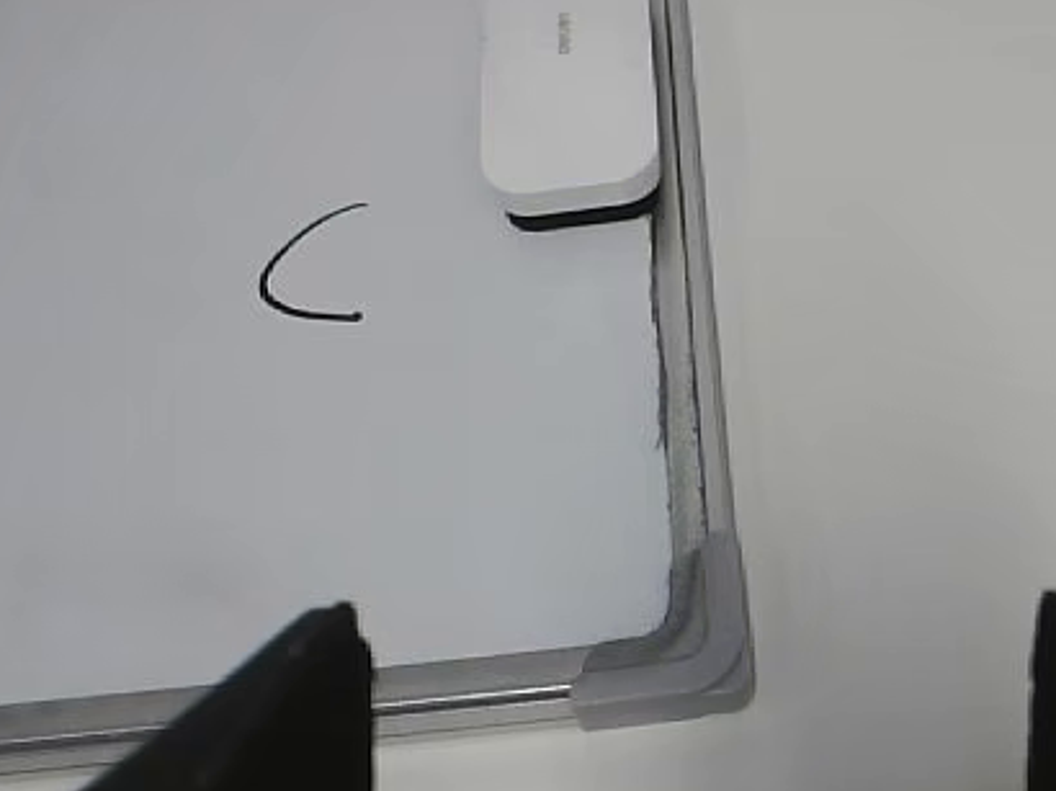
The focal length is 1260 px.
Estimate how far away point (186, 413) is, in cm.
39.7
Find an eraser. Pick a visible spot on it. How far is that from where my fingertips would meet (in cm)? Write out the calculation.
Where the fingertips would meet: at (694, 684), depth: about 12.1 cm
Eraser: at (565, 83), depth: about 43.9 cm
Forward = object depth - fingertip depth = 43.9 - 12.1 = 31.8 cm
Right of the fingertips: about -4.8 cm
Down from the fingertips: about -14.2 cm
Total distance = sqrt(forward^2 + right^2 + down^2) = sqrt(31.8^2 + (-4.8)^2 + (-14.2)^2) = 35.2 cm
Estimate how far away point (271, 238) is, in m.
0.440
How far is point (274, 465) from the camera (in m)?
0.381
